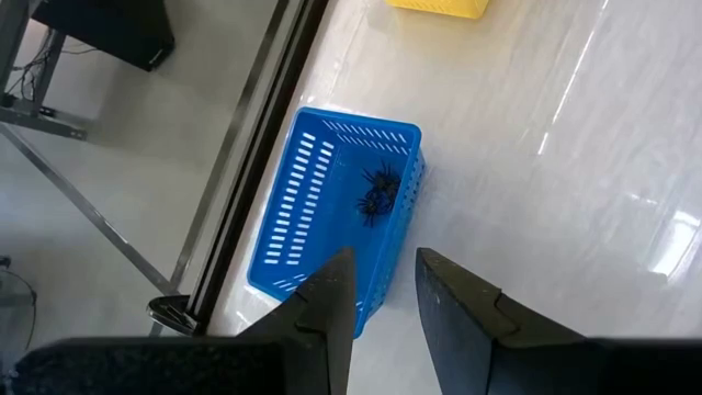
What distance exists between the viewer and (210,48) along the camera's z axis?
1.915m

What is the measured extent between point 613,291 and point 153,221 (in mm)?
2134

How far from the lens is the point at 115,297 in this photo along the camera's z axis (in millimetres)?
2003

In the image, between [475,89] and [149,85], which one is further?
[149,85]

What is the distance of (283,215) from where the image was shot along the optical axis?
0.305 m

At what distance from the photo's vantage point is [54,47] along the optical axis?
2.411 metres

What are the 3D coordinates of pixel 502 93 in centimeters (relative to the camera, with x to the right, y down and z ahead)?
(11.4, -8.2, 27.0)

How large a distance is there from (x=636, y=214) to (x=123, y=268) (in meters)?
2.360

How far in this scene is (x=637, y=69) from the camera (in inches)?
9.05

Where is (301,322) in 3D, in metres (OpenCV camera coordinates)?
(-0.009, 0.021, 0.062)

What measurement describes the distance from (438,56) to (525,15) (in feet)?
0.231

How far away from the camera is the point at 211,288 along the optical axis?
0.387 meters

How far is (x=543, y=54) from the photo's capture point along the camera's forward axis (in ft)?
0.853

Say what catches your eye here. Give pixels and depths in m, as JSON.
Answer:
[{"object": "blue basket", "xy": [328, 209], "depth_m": 0.328}, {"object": "black spider", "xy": [371, 206], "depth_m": 0.305}]

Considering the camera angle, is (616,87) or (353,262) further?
(616,87)

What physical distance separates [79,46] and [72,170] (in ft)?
3.235

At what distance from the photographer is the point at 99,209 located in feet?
7.360

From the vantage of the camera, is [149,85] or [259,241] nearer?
[259,241]
